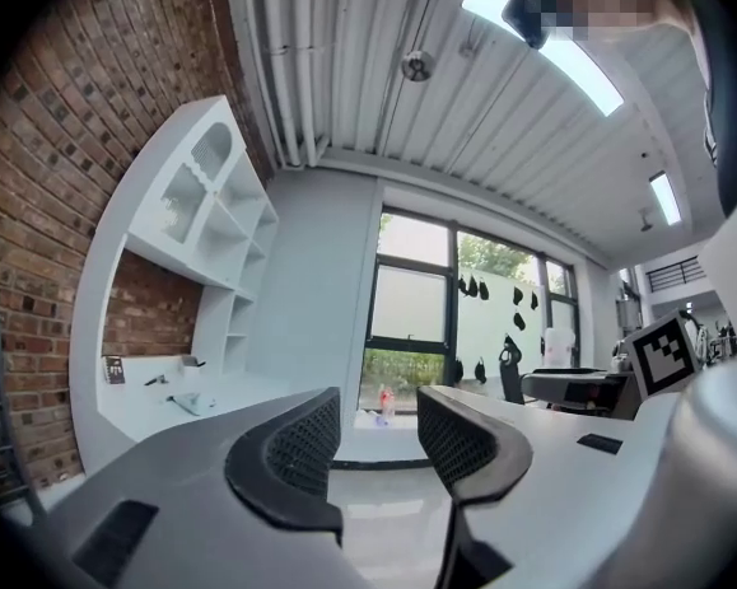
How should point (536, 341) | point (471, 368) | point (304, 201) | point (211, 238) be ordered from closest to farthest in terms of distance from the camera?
point (211, 238) < point (304, 201) < point (471, 368) < point (536, 341)

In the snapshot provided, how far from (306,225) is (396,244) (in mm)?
948

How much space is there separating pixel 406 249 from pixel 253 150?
1710 millimetres

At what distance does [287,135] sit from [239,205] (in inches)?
28.25

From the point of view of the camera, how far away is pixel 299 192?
1682 mm

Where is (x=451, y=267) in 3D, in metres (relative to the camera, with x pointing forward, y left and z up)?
(2.021, -0.916, 0.298)

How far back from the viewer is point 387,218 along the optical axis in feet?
6.84

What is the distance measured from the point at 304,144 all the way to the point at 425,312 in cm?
199.6

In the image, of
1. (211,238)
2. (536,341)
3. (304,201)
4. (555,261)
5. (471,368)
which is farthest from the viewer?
(555,261)

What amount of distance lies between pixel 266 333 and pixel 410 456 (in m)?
1.53

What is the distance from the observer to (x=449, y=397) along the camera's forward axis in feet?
0.29

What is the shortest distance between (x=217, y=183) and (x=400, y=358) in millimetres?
1839

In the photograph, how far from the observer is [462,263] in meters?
2.10

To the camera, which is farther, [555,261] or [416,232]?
[555,261]

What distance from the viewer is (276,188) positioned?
1659 millimetres

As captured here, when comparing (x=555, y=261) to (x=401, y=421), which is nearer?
(x=401, y=421)

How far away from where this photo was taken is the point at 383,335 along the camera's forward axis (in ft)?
5.87

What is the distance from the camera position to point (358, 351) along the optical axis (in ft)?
4.78

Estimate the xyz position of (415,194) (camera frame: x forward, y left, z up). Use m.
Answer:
(1.852, -0.486, 1.058)

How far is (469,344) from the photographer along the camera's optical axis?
6.245 feet

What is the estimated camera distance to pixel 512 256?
7.473 ft

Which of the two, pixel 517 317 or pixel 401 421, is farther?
pixel 517 317

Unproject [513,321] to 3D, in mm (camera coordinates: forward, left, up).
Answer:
(2060, -1820, -342)
